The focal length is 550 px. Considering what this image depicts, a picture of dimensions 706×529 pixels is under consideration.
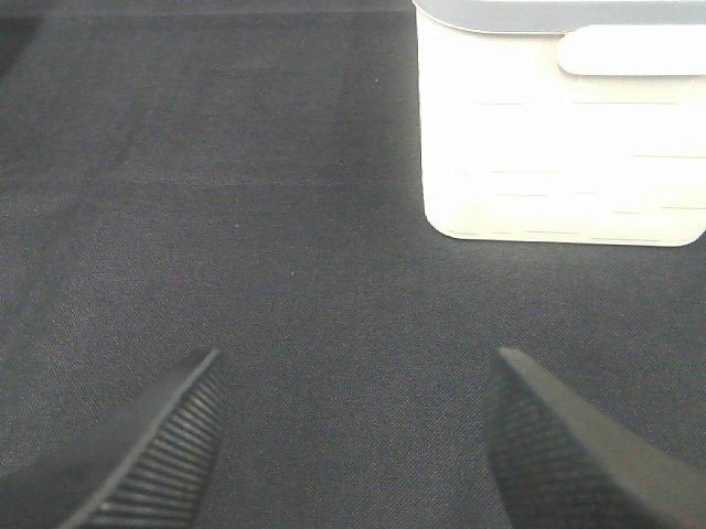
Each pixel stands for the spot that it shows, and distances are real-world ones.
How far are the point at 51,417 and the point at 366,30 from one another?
1.609 feet

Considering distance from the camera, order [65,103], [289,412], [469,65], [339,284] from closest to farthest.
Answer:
[469,65]
[289,412]
[339,284]
[65,103]

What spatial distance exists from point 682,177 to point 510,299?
135mm

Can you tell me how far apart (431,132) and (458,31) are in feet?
0.262

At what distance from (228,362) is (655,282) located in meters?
0.310

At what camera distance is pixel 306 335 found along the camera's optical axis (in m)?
0.392

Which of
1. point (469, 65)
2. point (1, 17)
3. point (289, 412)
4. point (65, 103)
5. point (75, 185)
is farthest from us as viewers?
point (1, 17)

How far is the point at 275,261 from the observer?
0.433 meters

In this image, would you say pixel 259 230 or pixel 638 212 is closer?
pixel 638 212

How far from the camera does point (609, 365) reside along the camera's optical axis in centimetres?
36.5

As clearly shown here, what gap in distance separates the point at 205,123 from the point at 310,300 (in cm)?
23.5

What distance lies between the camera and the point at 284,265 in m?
0.431

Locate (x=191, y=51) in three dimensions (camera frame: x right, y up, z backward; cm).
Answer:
(-18.1, 21.7, -62.1)

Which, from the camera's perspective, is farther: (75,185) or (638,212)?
(75,185)

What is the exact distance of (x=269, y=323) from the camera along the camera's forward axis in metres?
0.399

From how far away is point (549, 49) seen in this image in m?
0.300

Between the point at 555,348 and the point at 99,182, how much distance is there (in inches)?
15.96

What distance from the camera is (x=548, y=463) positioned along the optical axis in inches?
3.69

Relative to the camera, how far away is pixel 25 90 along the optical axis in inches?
23.31

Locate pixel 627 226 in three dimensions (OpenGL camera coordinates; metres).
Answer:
(0.199, 0.014, -0.405)

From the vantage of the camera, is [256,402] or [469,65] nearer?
[469,65]

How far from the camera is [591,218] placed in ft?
1.315

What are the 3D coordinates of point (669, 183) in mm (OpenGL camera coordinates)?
(207, 41, -366)
